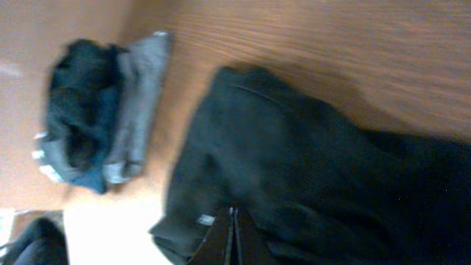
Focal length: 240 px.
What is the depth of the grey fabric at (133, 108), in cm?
41.9
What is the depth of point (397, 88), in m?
0.152
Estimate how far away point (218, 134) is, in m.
0.211
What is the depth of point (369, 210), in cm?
12.9
